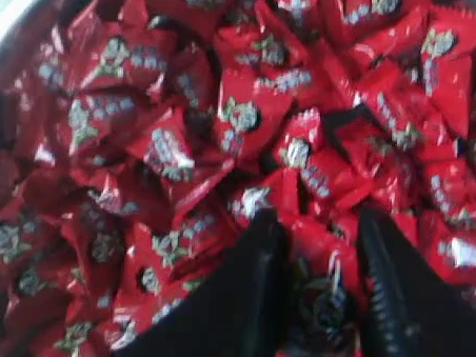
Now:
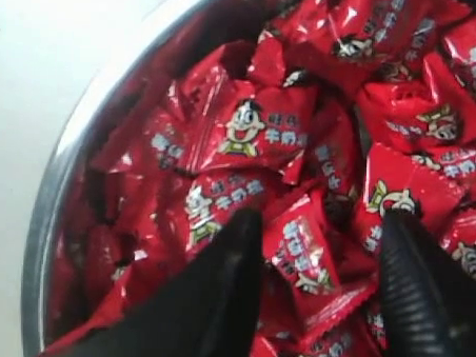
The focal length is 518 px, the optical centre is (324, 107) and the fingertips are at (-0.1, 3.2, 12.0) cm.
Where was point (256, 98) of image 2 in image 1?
[122, 34]
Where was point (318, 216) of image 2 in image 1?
[180, 125]
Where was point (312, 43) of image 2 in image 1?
out of view
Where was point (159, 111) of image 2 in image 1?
[44, 46]
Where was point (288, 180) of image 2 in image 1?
[153, 97]
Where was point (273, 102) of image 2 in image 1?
[137, 37]
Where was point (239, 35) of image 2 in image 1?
out of view
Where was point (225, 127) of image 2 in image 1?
[99, 58]
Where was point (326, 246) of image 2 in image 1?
[187, 147]
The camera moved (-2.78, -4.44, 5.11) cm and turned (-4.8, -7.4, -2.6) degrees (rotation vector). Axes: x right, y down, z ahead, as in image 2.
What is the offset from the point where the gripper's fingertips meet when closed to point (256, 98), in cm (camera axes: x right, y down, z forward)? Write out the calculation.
Same point in image 1: (122, 34)
Lens distortion: small
Corrected for the turn = (122, 34) rotated by (4.8, 7.4, 2.6) degrees = (198, -14)
Shift in y = -14 − 98 = -112 px
Pixels from centre = -14 − 107 = -121 px
Depth = (focal length × move down − pixels from centre × move ahead) / shift = (518 × (-4.44) − (-121) × 5.11) / (-112) = (-2299.92 − (-618.31)) / (-112) = -1681.61 / (-112) = 15.0 cm
Right of the camera = (x − centre x) × depth / focal length = (256 − 324) × 15.0 / 518 = -2.0 cm
Down from the camera = (y − centre y) × depth / focal length = (98 − 107) × 15.0 / 518 = -0.3 cm
Offset = (right, down, depth) − fingertips = (-2.0, -0.3, 15.0) − (-0.1, 3.2, 12.0) = (-1.9, -3.5, 3.0) cm
Would closing now pinch that exact spot? no
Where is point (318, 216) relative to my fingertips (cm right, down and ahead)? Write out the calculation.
Same point in image 1: (180, 125)
Lens distortion: small
Corrected for the turn = (180, 125) rotated by (4.8, 7.4, 2.6) degrees = (250, 77)
Shift in y = 77 − 216 = -139 px
Pixels from centre = 77 − 107 = -30 px
Depth = (focal length × move down − pixels from centre × move ahead) / shift = (518 × (-4.44) − (-30) × 5.11) / (-139) = (-2299.92 − (-153.3)) / (-139) = -2146.62 / (-139) = 15.4 cm
Right of the camera = (x − centre x) × depth / focal length = (318 − 324) × 15.4 / 518 = -0.2 cm
Down from the camera = (y − centre y) × depth / focal length = (216 − 107) × 15.4 / 518 = 3.2 cm
Offset = (right, down, depth) − fingertips = (-0.2, 3.2, 15.4) − (-0.1, 3.2, 12.0) = (-0.1, 0.0, 3.4) cm
Would closing now pinch that exact spot? no
